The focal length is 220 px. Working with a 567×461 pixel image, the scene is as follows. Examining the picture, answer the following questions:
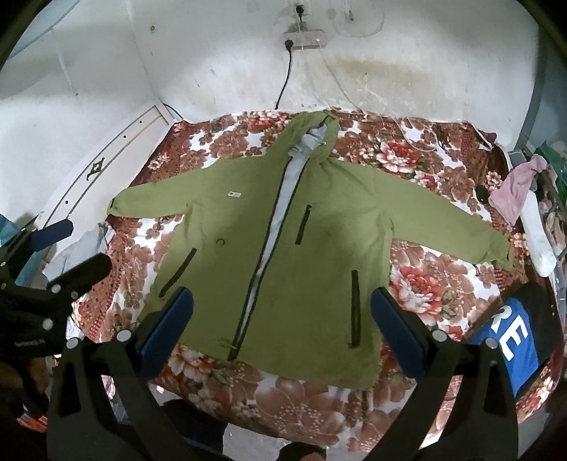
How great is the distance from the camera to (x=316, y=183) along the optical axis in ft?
2.393

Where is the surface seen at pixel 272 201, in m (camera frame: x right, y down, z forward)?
(-0.036, -0.092, 0.717)

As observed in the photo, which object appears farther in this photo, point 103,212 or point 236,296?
point 103,212

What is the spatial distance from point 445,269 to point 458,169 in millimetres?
487

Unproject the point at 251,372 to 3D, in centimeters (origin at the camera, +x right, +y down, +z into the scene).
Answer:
(-7.2, 32.1, 40.8)

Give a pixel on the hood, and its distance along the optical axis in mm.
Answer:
[312, 131], 874 mm

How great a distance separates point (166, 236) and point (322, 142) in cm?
70.4

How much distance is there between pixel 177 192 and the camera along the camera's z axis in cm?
82.7

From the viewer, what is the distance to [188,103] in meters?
1.092

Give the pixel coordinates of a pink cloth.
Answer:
(517, 192)

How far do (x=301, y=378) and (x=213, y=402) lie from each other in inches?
8.37

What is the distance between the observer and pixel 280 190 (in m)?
0.743

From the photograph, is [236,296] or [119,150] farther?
[119,150]

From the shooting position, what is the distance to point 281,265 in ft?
1.855

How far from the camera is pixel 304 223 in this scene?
64.3 centimetres

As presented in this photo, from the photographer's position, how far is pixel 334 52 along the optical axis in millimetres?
687

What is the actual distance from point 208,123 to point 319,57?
70.8 cm

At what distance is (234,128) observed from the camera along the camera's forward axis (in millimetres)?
1016

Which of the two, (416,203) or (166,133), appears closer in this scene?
(416,203)
